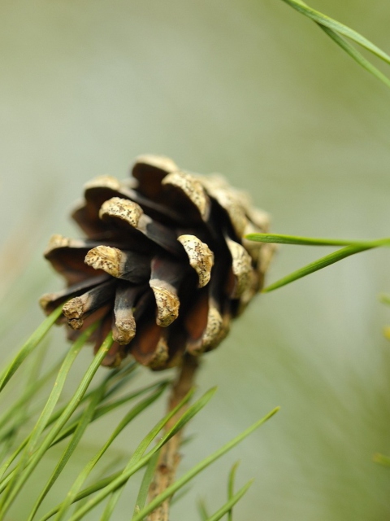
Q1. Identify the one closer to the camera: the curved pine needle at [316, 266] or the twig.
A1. the curved pine needle

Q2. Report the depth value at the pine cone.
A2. roughly 133 millimeters

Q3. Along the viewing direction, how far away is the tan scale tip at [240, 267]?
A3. roughly 130 millimeters

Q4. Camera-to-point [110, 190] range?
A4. roughly 138 millimeters

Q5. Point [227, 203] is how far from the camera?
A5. roughly 137 millimeters

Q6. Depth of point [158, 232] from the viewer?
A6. roughly 136 millimeters

